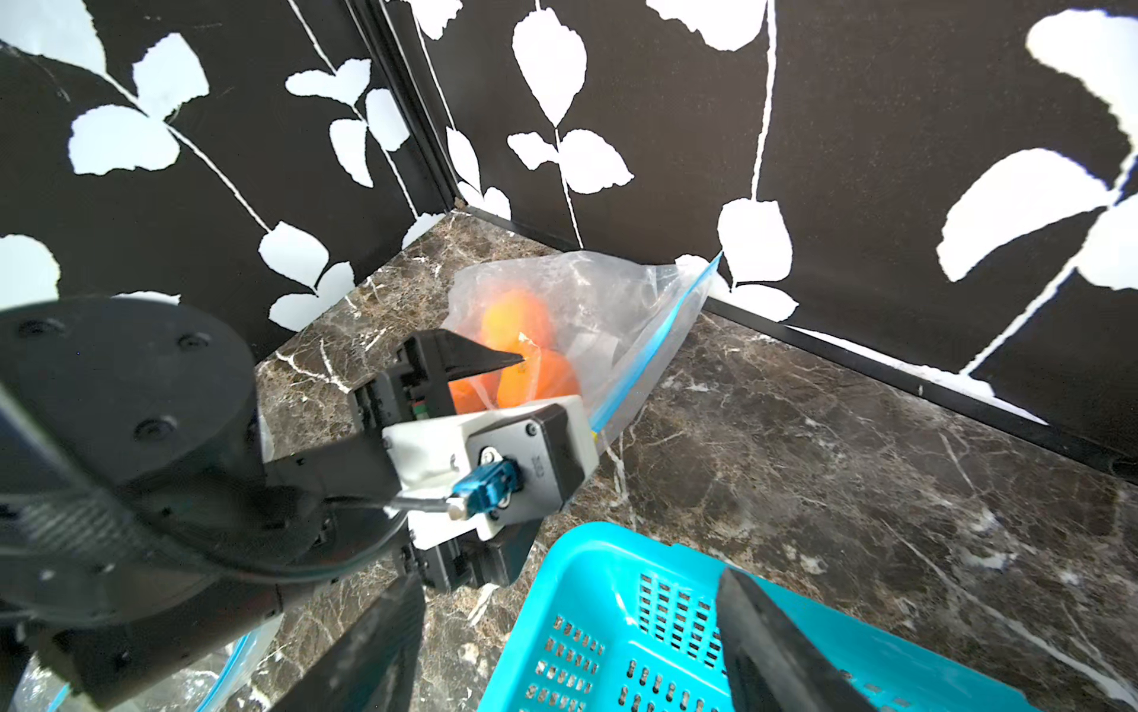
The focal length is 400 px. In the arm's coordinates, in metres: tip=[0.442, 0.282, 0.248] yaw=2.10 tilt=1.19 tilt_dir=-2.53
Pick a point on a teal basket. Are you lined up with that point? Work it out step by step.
Teal basket: pixel (614, 639)
Spot straight below the gripper: (630, 690)
Gap right in the picture ≈ -0.007 m
Gap up in the picture ≈ 0.025 m
Picture right, in the arm's axes = (cos(yaw), sin(yaw)) = (cos(2.10), sin(2.10)) = (-0.505, 0.863)
Picture up, in the arm's axes = (-sin(yaw), cos(yaw)) = (-0.863, -0.505)
Move = gap right × picture right + gap up × picture up = -0.007 × (-0.505, 0.863) + 0.025 × (-0.863, -0.505) = (-0.018, -0.019) m
New position = tip + move = (0.442, 0.282) + (-0.018, -0.019) = (0.424, 0.263) m
Distance to move = √((-0.018)² + (-0.019)²) = 0.026 m
Lined up (within 0.02 m)? 0.026 ≥ 0.02, so no
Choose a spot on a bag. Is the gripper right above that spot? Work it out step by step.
Bag: pixel (594, 315)
Spot straight below the gripper: (630, 690)
Gap right in the picture ≈ -0.009 m
Gap up in the picture ≈ 0.327 m
Picture right, in the arm's axes = (cos(yaw), sin(yaw)) = (cos(2.10), sin(2.10)) = (-0.505, 0.863)
Picture up, in the arm's axes = (-sin(yaw), cos(yaw)) = (-0.863, -0.505)
Move = gap right × picture right + gap up × picture up = -0.009 × (-0.505, 0.863) + 0.327 × (-0.863, -0.505) = (-0.278, -0.173) m
New position = tip + move = (0.442, 0.282) + (-0.278, -0.173) = (0.164, 0.109) m
Distance to move = √((-0.278)² + (-0.173)²) = 0.327 m
Lined up (within 0.02 m)? 0.327 ≥ 0.02, so no
